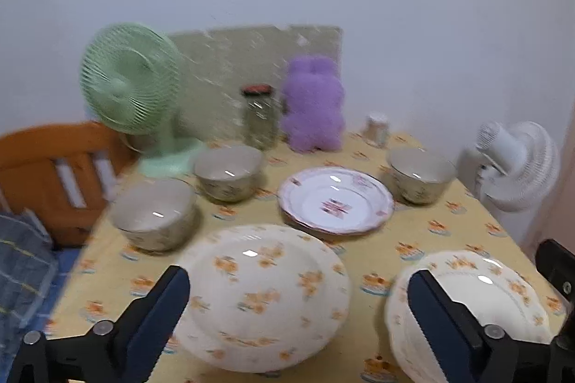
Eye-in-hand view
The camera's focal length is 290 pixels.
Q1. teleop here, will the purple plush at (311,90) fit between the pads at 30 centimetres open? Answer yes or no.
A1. yes

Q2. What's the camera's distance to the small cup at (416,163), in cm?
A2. 49.2 centimetres

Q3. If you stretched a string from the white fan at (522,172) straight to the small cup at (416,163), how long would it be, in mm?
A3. 412 millimetres

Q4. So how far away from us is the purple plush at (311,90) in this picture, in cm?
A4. 58.4 centimetres

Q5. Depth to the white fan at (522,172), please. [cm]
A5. 60.3 centimetres

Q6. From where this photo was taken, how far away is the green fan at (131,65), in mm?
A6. 377 millimetres

